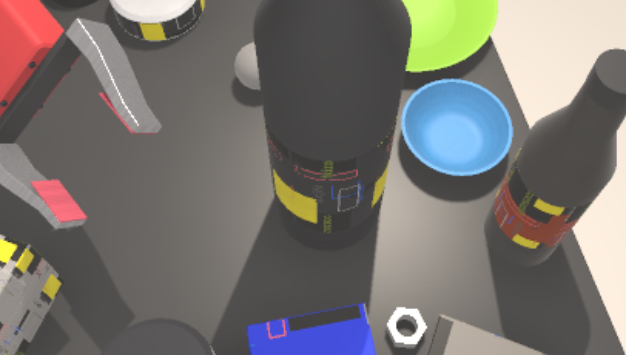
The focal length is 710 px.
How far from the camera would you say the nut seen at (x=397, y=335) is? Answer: 20.9 inches
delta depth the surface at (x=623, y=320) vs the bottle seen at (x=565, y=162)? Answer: 32.9 inches
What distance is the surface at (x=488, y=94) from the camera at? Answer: 24.0 inches
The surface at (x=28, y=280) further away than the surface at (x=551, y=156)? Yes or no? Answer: yes
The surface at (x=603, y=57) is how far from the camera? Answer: 14.8 inches
